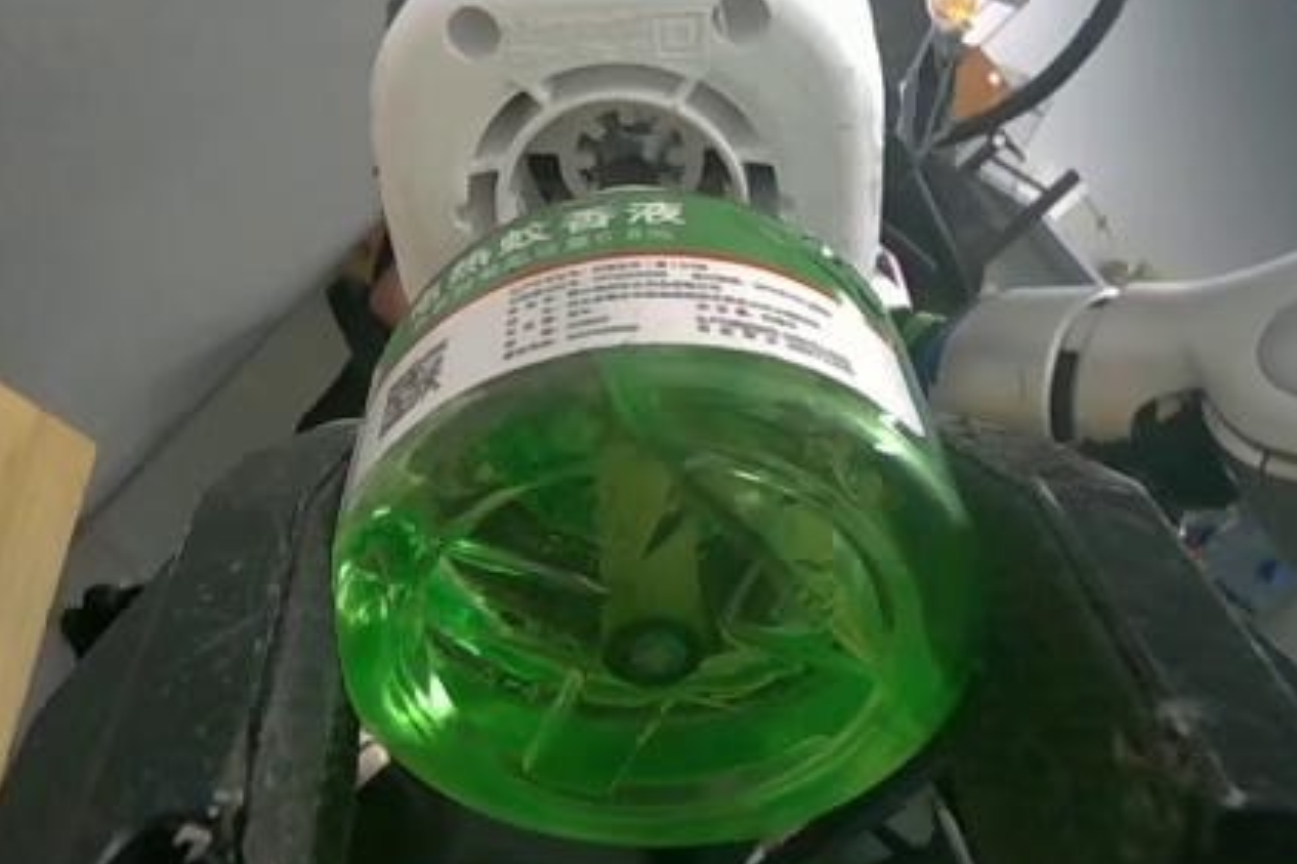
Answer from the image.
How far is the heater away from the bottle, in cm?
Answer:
5.2 centimeters
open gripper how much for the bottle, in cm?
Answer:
4.0 centimeters
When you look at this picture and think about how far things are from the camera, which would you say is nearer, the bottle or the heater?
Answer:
the bottle
